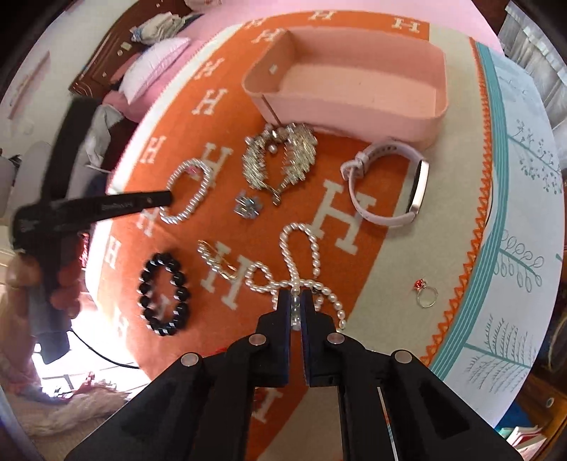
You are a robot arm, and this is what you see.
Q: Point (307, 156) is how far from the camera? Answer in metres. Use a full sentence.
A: The distance between the lens and point (307, 156) is 0.158m.
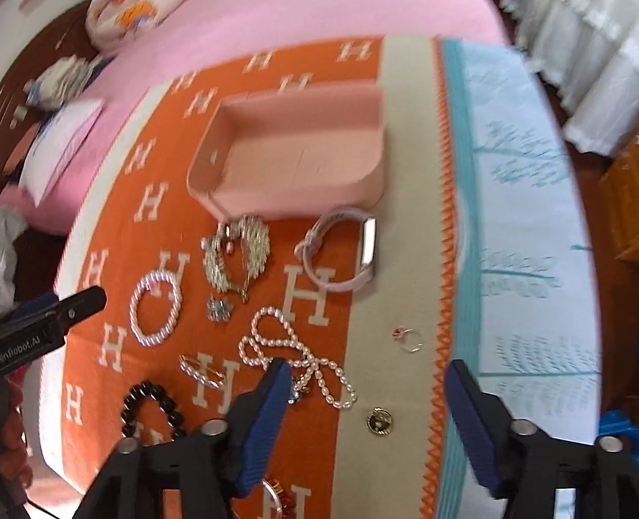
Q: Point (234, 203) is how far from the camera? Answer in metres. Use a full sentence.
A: The distance between the lens and point (234, 203) is 0.260m.
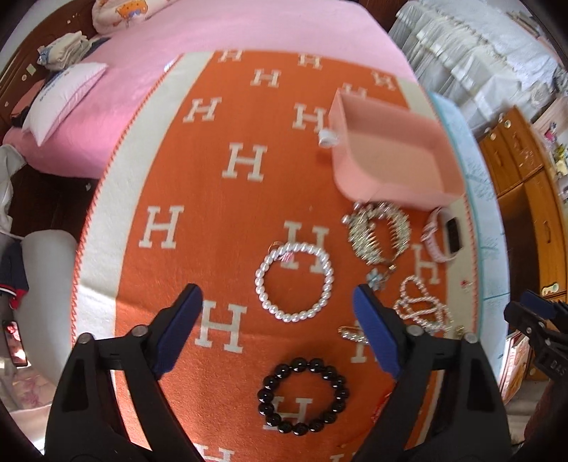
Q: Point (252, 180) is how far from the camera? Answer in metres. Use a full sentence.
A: The distance between the lens and point (252, 180) is 0.233m.
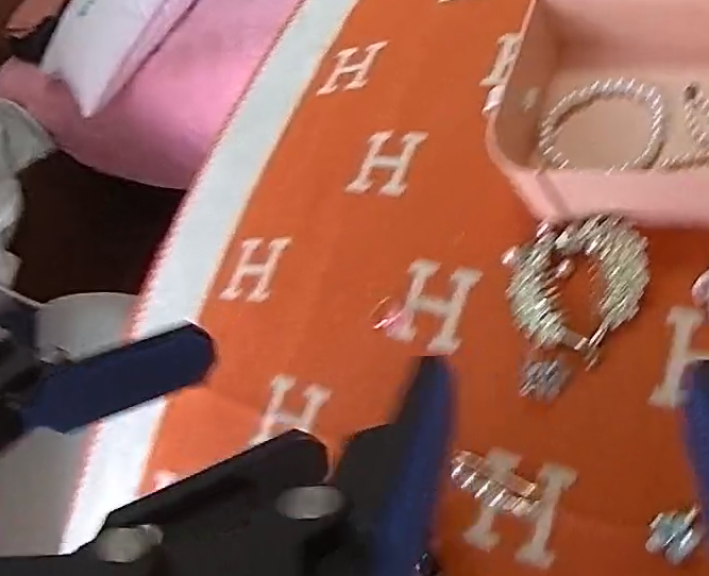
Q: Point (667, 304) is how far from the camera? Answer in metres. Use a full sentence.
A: The distance between the lens and point (667, 304) is 0.280m.
